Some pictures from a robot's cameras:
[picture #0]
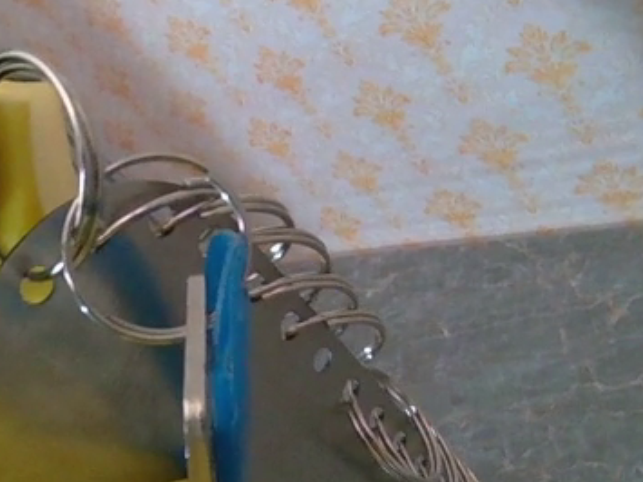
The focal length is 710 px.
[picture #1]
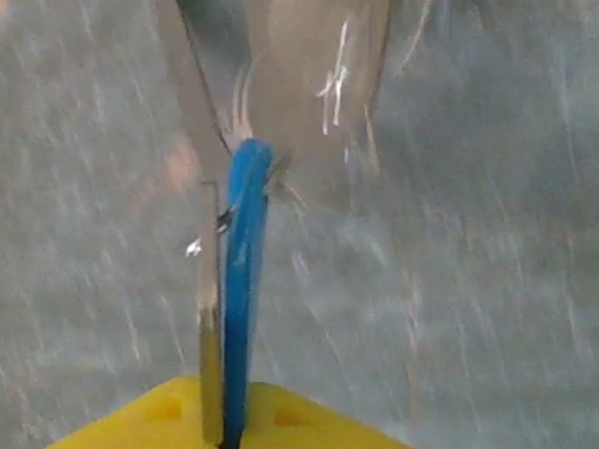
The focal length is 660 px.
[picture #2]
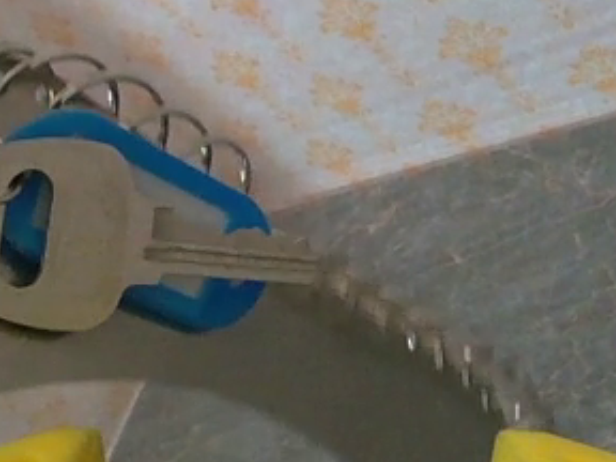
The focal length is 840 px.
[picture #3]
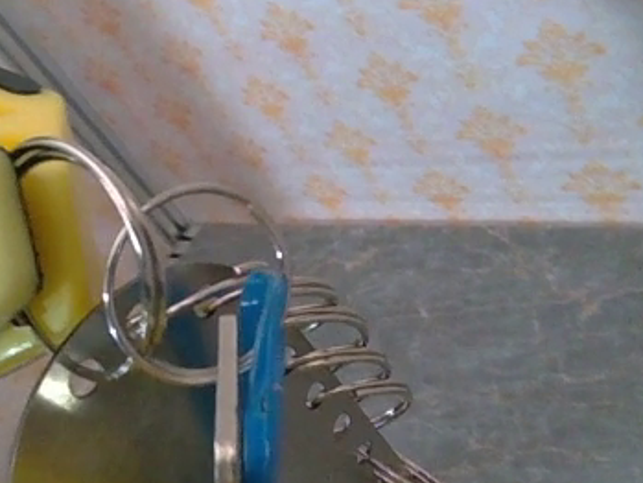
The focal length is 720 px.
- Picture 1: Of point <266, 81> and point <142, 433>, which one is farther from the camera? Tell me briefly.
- Farther: point <266, 81>
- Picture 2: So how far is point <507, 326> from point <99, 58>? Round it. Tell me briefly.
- approx 46 centimetres
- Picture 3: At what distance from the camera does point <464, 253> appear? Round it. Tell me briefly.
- Approximately 66 centimetres.
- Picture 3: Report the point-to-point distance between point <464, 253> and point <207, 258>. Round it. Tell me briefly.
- ~34 centimetres
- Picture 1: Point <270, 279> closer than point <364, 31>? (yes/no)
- No.
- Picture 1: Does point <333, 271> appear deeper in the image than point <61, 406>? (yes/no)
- No.
